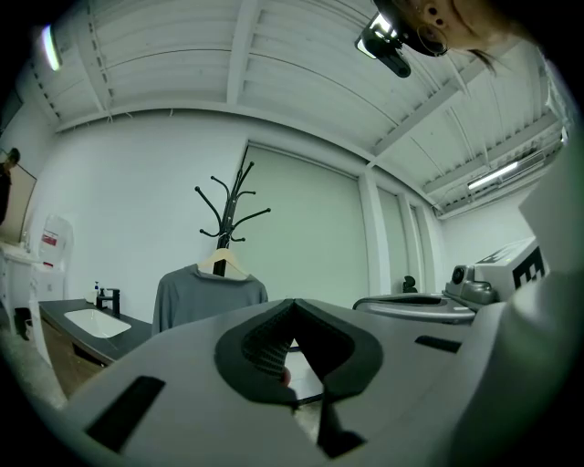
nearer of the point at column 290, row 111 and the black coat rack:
The black coat rack
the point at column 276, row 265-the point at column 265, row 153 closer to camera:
The point at column 276, row 265
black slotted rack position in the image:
Not in view
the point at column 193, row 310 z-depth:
0.39 m
